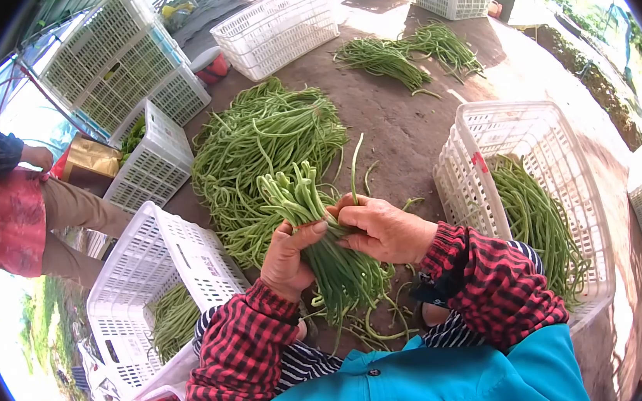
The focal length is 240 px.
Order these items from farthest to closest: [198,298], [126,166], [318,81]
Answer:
[318,81] → [126,166] → [198,298]

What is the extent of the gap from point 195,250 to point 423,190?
73.9 centimetres

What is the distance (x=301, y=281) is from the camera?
0.285m

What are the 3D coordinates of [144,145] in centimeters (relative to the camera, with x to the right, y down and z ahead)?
(-68.4, -22.3, 71.9)

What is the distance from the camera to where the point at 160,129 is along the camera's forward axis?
2.833ft

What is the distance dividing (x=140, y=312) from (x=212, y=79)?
1389 mm

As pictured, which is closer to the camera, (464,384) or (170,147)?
(464,384)

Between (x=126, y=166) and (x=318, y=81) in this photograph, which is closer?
(x=126, y=166)

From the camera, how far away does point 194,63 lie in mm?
1191

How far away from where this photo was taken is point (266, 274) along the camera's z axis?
275 millimetres

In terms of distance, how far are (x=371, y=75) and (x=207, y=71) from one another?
92.3cm

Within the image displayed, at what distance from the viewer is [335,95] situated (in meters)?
0.952

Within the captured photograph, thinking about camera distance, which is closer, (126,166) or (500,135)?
(500,135)

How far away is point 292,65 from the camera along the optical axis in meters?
1.153

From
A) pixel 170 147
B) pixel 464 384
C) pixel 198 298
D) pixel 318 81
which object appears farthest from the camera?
pixel 318 81

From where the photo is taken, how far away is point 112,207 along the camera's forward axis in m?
0.735

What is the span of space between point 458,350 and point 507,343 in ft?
0.217

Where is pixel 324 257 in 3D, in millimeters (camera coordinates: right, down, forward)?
(4, 73, 299)

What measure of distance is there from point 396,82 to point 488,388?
1.068 meters

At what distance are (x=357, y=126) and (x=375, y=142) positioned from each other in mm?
116

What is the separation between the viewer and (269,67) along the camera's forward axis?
108.1cm

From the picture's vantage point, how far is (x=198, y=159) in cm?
80.8

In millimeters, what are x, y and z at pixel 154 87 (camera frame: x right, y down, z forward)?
(-864, -597, 914)
